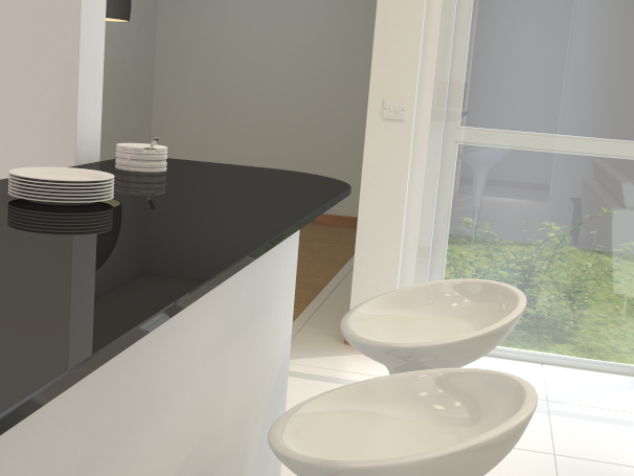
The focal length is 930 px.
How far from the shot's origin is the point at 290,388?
14.7 ft

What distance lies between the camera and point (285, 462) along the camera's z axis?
58.4 inches

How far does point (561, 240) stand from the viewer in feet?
16.8

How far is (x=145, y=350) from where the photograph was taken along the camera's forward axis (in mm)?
1372

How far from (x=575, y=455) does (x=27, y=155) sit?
2.64 metres

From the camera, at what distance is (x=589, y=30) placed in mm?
4934

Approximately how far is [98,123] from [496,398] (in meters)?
1.46

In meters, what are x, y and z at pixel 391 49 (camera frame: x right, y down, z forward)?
(0.40, -1.01, 4.99)

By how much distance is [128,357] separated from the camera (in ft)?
4.28

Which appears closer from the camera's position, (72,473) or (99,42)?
(72,473)

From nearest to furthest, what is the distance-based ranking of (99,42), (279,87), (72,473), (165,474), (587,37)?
(72,473)
(165,474)
(99,42)
(587,37)
(279,87)

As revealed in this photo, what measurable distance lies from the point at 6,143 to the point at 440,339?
1280 mm

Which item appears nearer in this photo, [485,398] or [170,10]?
[485,398]

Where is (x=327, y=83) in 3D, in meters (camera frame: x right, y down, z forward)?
(0.11, -1.56, 9.30)

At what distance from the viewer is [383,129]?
5.07 m

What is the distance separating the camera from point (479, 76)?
5079 millimetres

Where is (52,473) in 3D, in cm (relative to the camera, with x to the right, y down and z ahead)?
(-32, 28, 110)

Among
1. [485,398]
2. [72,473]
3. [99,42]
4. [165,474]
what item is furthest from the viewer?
[99,42]

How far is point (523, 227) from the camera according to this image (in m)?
5.16

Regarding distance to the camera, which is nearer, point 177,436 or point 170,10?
point 177,436

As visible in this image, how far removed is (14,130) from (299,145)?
702 cm

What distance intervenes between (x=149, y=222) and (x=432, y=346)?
73 centimetres

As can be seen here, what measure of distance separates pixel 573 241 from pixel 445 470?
3.95 m
